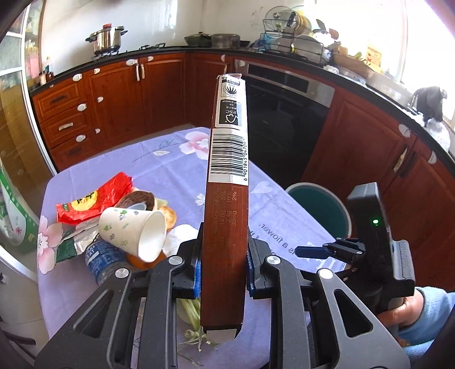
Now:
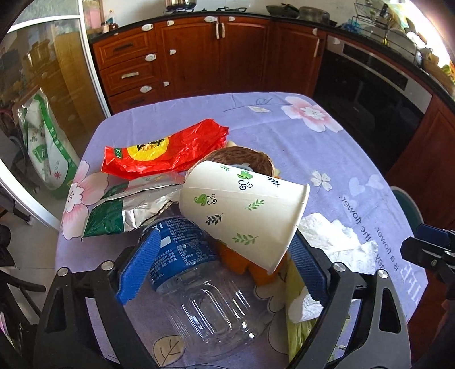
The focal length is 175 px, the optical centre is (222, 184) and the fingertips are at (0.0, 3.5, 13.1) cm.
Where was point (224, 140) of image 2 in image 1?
[131, 187]
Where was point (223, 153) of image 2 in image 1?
[129, 197]
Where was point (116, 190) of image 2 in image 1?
[69, 232]
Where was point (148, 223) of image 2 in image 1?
[88, 247]
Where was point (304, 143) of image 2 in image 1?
[194, 173]
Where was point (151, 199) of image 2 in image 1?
[88, 234]
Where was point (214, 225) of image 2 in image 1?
[113, 239]
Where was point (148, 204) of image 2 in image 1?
[87, 237]
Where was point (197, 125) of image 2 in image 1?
[113, 178]
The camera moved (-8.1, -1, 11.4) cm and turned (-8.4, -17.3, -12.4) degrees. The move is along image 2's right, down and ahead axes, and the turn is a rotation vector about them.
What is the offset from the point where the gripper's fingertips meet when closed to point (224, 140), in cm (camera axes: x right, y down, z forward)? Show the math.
Match in image 1: (131, 187)
Lens distortion: too large to triangulate
Depth by eye: about 26.2 cm
Right of the camera: about 0.4 cm
Down from the camera: about -6.7 cm
Offset = (right, down, depth) - fingertips = (0.4, -6.7, 26.2) - (0.0, 3.5, 13.1) = (0.4, -10.2, 13.1) cm
Between the fingers? no
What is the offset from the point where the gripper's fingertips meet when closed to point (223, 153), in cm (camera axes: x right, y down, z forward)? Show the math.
Match in image 1: (129, 197)
Lens distortion: too large to triangulate
Depth by eye: about 23.7 cm
Right of the camera = (x - centre x) * depth / focal length = (223 - 222) * 23.7 / 175 = 0.1 cm
Down from the camera = (y - centre y) * depth / focal length = (153 - 184) * 23.7 / 175 = -4.2 cm
Offset = (right, down, depth) - fingertips = (0.1, -4.2, 23.7) - (0.0, 3.5, 13.1) = (0.1, -7.7, 10.6) cm
Between the fingers? no
